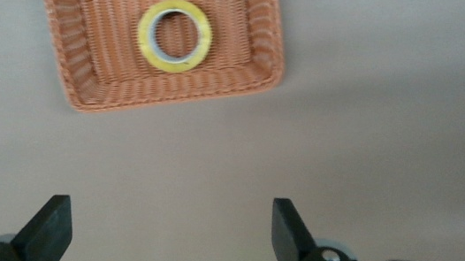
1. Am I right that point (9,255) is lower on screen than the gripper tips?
Yes.
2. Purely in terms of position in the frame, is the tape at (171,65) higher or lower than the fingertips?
In the frame, the tape at (171,65) appears higher than the fingertips.
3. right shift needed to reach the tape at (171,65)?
no
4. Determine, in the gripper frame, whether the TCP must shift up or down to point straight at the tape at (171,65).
Shift up.
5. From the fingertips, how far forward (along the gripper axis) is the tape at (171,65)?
It's 381 millimetres.
